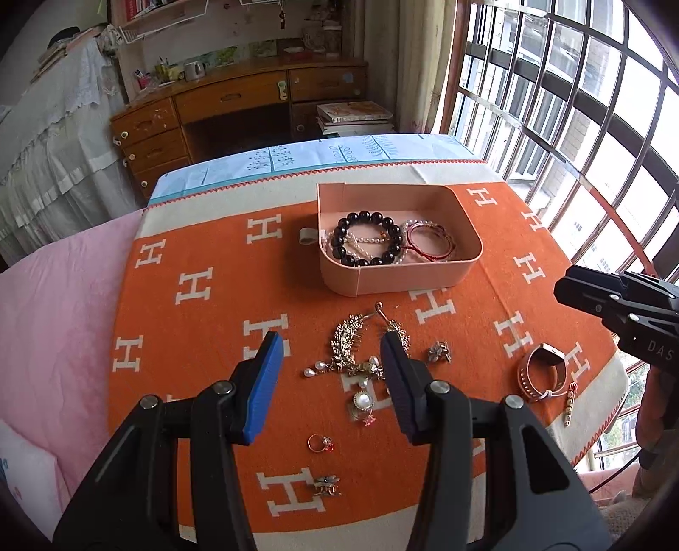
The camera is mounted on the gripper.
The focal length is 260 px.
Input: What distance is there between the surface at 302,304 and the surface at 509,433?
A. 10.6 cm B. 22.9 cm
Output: B
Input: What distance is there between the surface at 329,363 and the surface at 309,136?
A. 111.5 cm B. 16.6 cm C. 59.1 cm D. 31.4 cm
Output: A
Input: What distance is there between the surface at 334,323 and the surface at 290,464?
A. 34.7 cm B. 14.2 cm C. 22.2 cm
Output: B
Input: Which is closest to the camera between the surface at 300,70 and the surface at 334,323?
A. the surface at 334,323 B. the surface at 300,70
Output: A
